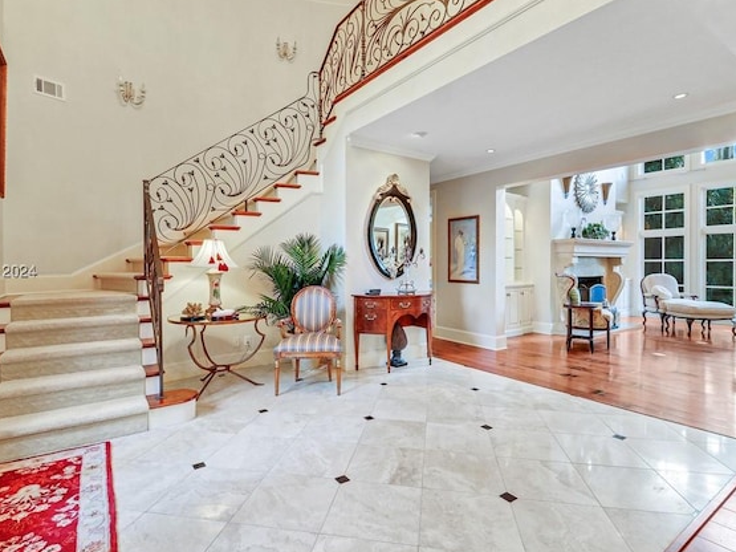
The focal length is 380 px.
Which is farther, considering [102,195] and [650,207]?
[650,207]

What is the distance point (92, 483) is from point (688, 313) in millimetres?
8556

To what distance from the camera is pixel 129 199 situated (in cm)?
486

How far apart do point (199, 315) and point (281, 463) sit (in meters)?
1.91

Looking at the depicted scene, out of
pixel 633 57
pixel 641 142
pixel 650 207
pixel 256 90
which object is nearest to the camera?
pixel 633 57

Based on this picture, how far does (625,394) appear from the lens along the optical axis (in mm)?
3793

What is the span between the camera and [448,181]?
21.5 ft

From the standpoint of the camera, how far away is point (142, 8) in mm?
4906

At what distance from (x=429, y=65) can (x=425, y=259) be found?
260 cm

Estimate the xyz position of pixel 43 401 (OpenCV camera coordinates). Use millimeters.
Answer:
(-2336, 899, 2662)

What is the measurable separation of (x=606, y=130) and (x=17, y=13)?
671cm

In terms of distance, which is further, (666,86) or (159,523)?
(666,86)

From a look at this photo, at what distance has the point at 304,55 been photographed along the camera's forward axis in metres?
6.32

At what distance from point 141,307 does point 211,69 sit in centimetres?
384

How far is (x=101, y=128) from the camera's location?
15.2ft

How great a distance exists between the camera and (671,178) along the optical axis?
343 inches

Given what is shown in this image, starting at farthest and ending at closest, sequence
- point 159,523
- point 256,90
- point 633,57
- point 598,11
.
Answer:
point 256,90 → point 633,57 → point 598,11 → point 159,523

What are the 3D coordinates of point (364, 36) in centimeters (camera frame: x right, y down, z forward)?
(-5, -274, 432)

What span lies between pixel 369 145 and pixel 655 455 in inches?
158

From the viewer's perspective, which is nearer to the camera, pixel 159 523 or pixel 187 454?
pixel 159 523

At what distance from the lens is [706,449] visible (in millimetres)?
2684

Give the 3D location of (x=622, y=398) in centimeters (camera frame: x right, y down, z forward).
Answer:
(242, 117, 368)

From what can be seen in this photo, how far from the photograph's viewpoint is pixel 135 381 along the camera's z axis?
3.01 metres
